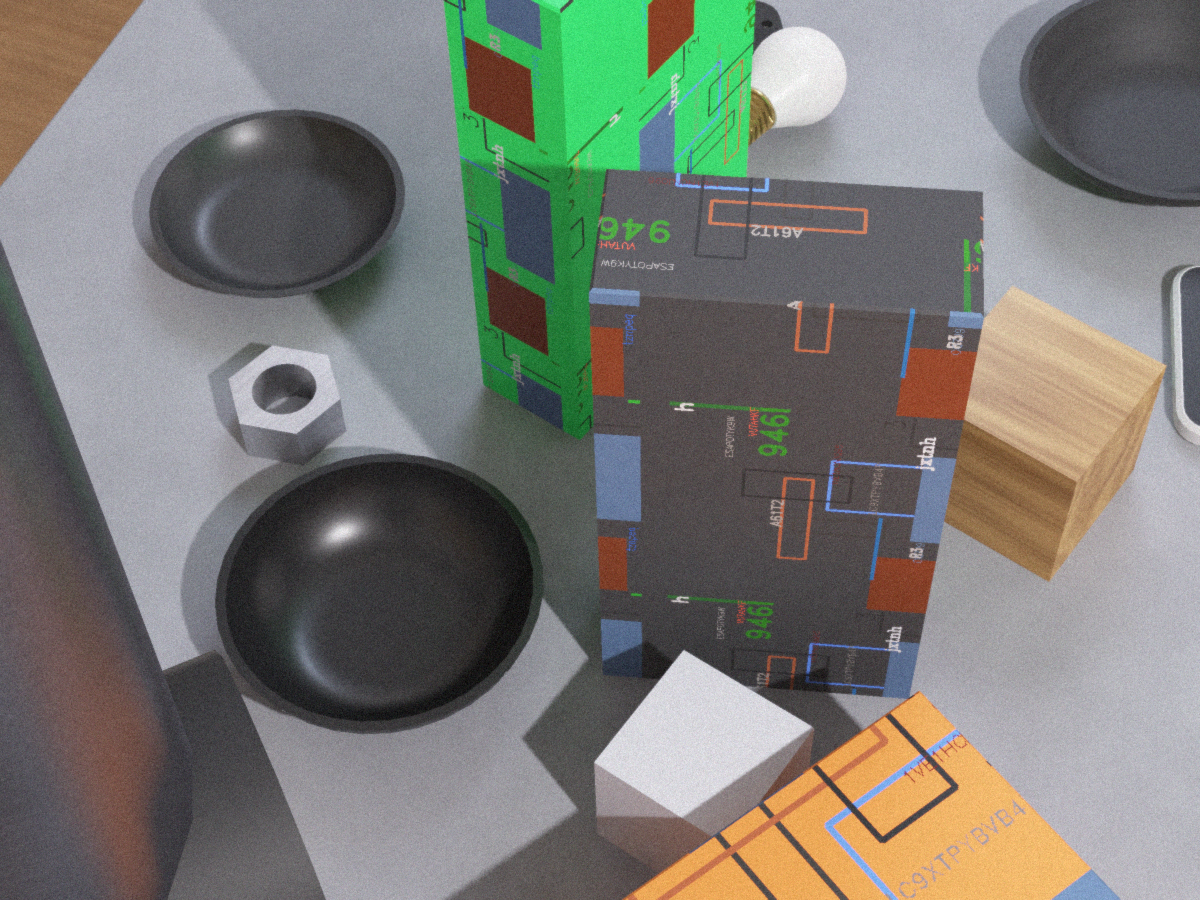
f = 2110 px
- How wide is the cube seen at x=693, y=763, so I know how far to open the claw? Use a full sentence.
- A gripper closing on the cube seen at x=693, y=763 needs an opening of about 1.6 in.
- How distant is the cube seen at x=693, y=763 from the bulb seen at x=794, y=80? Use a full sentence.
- The direct distance between the bulb seen at x=794, y=80 and the cube seen at x=693, y=763 works out to 10.8 in.
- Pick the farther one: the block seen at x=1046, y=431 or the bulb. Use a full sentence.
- Of the block seen at x=1046, y=431 and the bulb, the one with the larger depth is the bulb.
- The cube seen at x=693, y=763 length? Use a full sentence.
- In real life, the cube seen at x=693, y=763 is about 2.3 in long.
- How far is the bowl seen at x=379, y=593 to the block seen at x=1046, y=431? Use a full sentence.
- A straight line from the bowl seen at x=379, y=593 to the block seen at x=1046, y=431 would be 8.0 in long.
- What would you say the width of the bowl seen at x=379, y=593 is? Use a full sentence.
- The bowl seen at x=379, y=593 measures 3.7 in across.
